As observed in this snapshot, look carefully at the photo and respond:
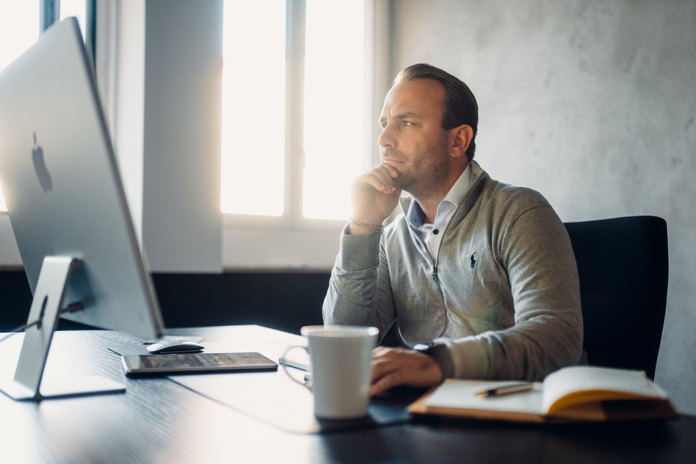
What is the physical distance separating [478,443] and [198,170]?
229 centimetres

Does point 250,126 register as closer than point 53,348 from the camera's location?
No

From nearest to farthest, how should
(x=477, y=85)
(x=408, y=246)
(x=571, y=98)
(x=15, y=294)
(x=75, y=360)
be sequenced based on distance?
(x=75, y=360), (x=408, y=246), (x=15, y=294), (x=571, y=98), (x=477, y=85)

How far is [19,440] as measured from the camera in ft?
1.94

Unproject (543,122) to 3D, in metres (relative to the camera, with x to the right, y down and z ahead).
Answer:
(0.92, -0.51, 2.74)

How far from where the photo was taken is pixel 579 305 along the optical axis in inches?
43.8

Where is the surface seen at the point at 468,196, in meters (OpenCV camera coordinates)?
(0.30, -0.09, 1.47)

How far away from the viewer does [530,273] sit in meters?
1.19

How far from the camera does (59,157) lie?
764 millimetres

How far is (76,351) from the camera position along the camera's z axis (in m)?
1.21

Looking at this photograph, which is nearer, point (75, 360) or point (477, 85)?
point (75, 360)

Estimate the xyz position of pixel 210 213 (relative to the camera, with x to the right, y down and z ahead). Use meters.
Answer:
(-0.64, -0.09, 2.70)

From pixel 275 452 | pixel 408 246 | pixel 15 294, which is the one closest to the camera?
pixel 275 452

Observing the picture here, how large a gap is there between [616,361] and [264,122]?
2450 millimetres

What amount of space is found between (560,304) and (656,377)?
155 cm

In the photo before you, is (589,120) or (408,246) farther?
(589,120)

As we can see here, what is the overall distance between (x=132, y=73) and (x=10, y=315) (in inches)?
45.3

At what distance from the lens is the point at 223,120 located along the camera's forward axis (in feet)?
10.5

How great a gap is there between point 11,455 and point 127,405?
0.20 m

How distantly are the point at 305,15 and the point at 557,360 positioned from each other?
2.92 metres

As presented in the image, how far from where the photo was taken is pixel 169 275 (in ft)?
8.32

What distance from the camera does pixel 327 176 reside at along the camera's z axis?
3.55 m

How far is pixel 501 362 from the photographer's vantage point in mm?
873
